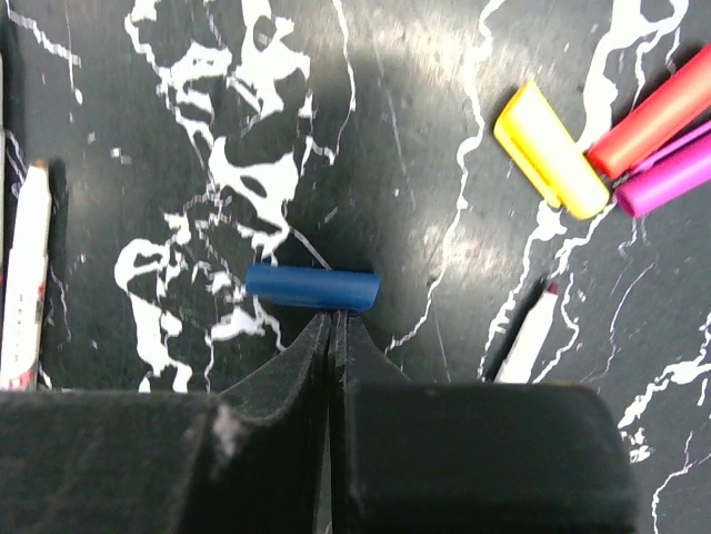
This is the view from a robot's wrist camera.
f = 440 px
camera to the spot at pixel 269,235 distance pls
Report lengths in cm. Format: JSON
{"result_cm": 14.1}
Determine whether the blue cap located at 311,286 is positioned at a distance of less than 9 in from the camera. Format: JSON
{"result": true}
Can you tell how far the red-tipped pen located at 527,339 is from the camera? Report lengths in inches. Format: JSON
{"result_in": 5.8}
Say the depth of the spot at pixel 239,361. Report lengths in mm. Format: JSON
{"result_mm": 158}
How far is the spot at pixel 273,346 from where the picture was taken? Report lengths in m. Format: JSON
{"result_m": 0.156}
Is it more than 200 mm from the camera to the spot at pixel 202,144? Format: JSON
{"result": false}
